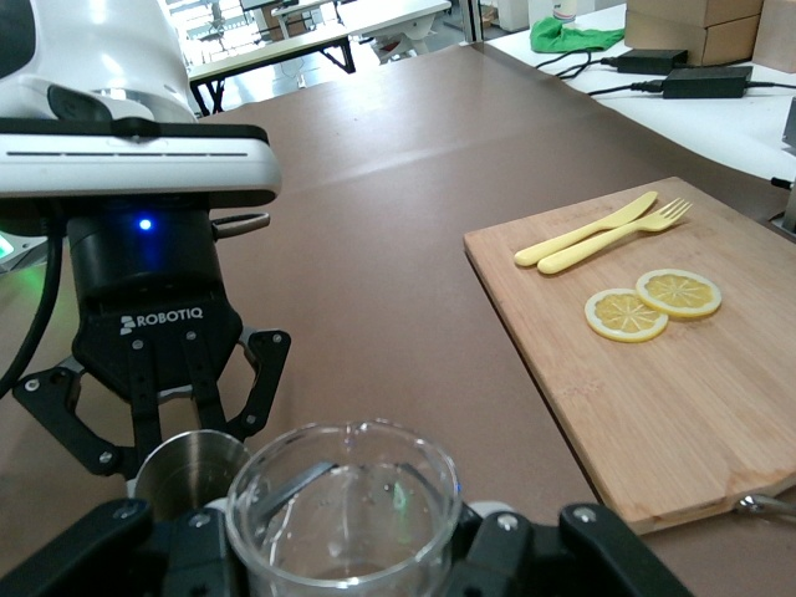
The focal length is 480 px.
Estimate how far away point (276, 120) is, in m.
1.171
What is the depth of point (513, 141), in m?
0.730
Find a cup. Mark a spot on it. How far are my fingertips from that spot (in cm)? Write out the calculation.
Where the fingertips would meet: at (369, 475), depth ≈ 16.4 cm
Cup: at (346, 509), depth ≈ 12.6 cm
Forward = object depth - fingertip depth = 12.6 - 16.4 = -3.8 cm
Right of the fingertips ≈ -0.4 cm
Down from the fingertips ≈ -0.5 cm
Distance = √(forward² + right² + down²) = √((-3.8)² + (-0.4)² + (-0.5)²) = 3.9 cm
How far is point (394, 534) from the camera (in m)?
0.120
